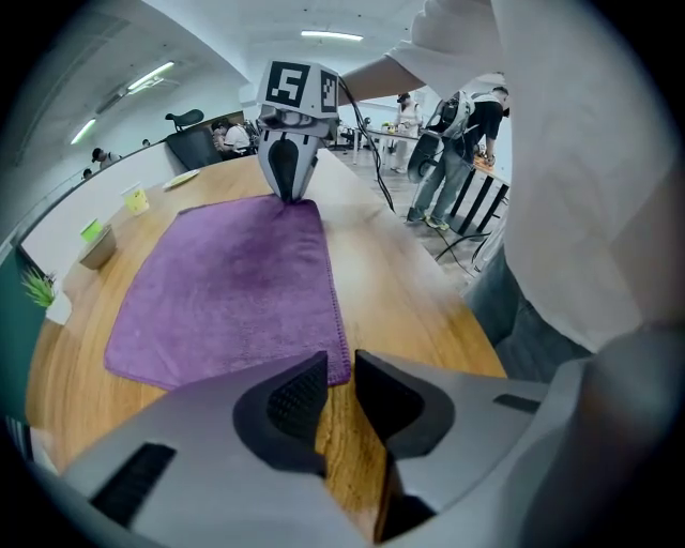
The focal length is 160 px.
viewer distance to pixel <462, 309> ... 137 millimetres.
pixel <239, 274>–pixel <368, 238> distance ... 154 millimetres.
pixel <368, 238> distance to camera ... 198 millimetres.
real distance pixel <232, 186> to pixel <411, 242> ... 394 millimetres.
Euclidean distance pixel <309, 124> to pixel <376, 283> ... 219 millimetres.
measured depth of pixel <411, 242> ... 200 millimetres.
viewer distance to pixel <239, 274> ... 148 millimetres.
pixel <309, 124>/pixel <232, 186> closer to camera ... Pixel <309, 124>.
